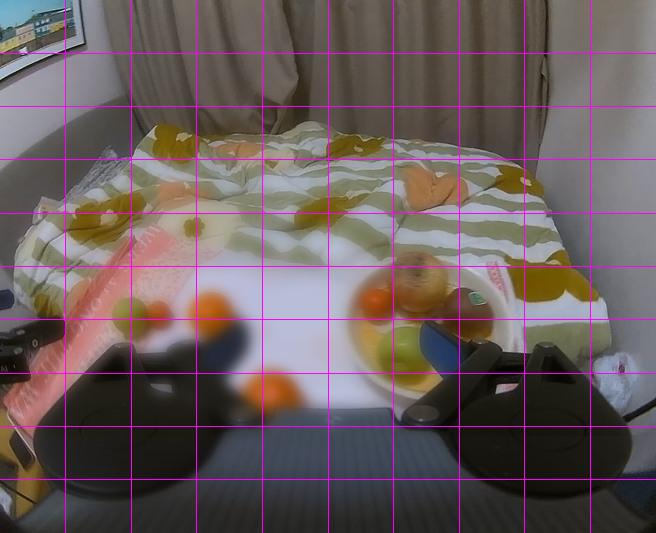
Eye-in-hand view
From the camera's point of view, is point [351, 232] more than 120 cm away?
No.
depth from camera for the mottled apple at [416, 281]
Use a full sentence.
The mottled apple at [416, 281] sits 33.4 cm from the camera.
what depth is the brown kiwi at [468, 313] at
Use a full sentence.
The brown kiwi at [468, 313] has a depth from the camera of 31.8 cm.
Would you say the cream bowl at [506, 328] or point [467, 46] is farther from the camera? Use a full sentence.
Comparing how far the cream bowl at [506, 328] and point [467, 46] are from the camera, the farther is point [467, 46].
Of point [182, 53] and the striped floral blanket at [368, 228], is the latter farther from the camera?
No.
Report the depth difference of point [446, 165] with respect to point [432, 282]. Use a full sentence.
The additional distance from the camera to point [446, 165], beyond point [432, 282], is 72.2 cm.
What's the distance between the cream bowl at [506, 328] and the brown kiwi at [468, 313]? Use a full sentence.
Taking depth into account, the cream bowl at [506, 328] and the brown kiwi at [468, 313] are 5.4 cm apart.
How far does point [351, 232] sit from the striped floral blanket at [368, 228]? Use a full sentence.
From the striped floral blanket at [368, 228] to point [351, 232] it is 5.0 cm.
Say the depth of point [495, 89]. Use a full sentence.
The camera's distance to point [495, 89] comes out to 110.2 cm.
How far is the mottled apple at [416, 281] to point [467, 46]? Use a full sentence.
The segment joining the mottled apple at [416, 281] and point [467, 46] has a length of 122.0 cm.
